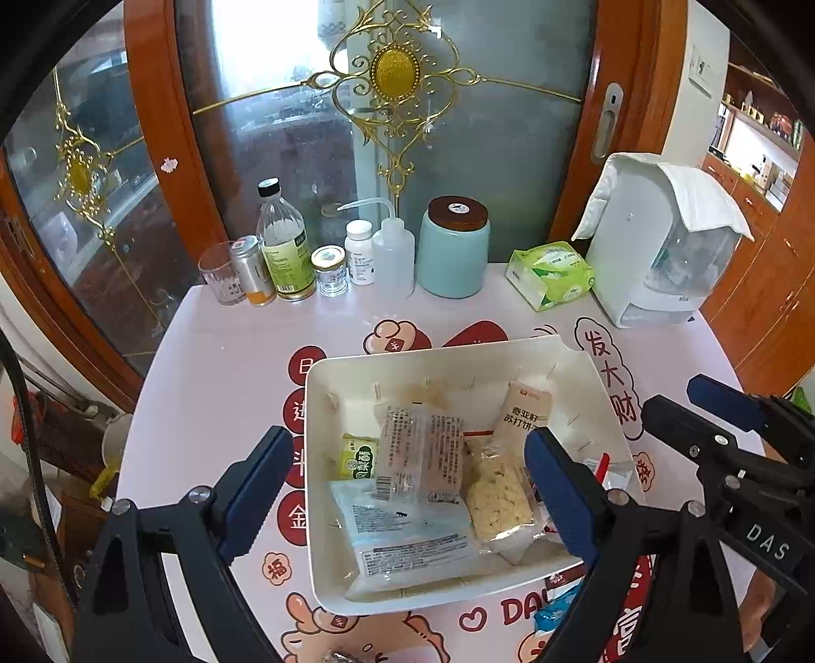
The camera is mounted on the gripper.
(1) What would you say the width of the mint-green canister is?
Solution: 101 millimeters
(2) Length of the straight line joining the mint-green canister at column 454, row 238 and the small can at column 244, row 254?
Solution: 303 millimeters
